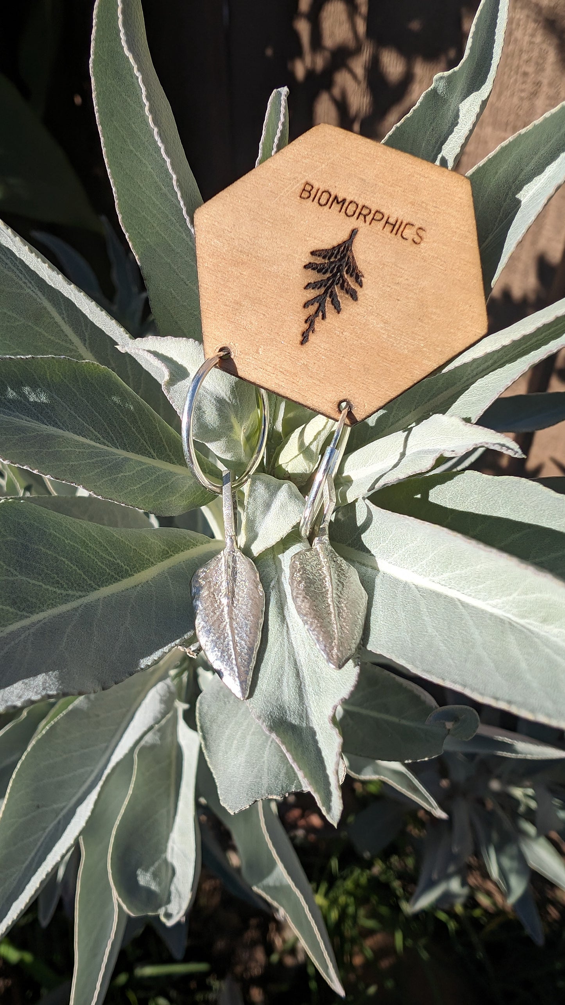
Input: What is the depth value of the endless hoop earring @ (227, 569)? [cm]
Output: About 14.5 centimeters.
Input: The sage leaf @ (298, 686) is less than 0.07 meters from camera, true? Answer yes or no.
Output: No.
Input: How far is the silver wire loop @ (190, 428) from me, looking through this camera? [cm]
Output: About 13.5 centimeters.
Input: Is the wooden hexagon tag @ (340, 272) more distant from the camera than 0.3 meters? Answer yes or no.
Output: No.
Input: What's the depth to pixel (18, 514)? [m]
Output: About 0.136 meters.
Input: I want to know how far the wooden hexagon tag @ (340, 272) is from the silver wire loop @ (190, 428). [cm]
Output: About 3.7 centimeters.
